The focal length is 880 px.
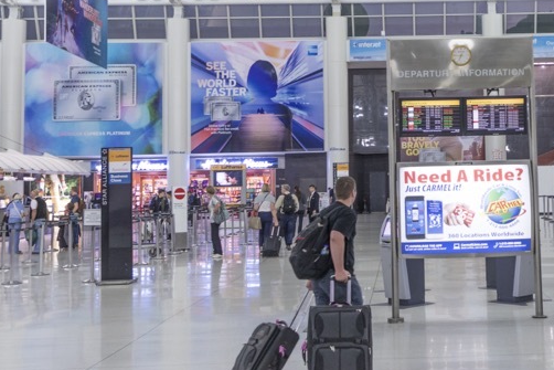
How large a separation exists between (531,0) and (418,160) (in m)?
30.1

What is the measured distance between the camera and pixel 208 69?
37.8m

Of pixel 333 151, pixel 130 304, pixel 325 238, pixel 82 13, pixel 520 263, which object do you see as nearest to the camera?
pixel 325 238

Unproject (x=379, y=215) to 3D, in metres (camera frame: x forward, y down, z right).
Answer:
(40.66, 1.42, 4.70)

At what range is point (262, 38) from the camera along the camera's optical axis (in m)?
38.2

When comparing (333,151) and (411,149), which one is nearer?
(411,149)

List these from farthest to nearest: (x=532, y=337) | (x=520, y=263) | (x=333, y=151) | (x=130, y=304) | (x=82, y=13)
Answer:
(x=333, y=151) → (x=82, y=13) → (x=130, y=304) → (x=520, y=263) → (x=532, y=337)

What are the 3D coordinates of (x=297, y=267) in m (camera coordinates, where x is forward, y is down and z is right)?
(6.77, 0.62, 0.17)

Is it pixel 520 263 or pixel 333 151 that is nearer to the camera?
pixel 520 263

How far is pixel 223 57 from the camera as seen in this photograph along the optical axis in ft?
123

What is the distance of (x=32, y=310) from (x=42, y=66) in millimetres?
28077

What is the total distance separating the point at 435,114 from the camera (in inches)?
398

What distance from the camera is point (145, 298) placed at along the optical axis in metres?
13.0

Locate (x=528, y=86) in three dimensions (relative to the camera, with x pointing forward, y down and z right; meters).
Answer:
(9.69, -1.10, 2.83)

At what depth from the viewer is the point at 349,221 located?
664cm

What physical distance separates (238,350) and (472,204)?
290 centimetres

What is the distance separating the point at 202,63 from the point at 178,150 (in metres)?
3.81

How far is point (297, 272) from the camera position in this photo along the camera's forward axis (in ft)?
22.5

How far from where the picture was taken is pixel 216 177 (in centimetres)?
3859

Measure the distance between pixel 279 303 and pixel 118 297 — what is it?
9.11ft

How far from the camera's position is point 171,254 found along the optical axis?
70.1 ft

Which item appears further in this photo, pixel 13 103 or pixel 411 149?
pixel 13 103

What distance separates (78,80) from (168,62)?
375 centimetres
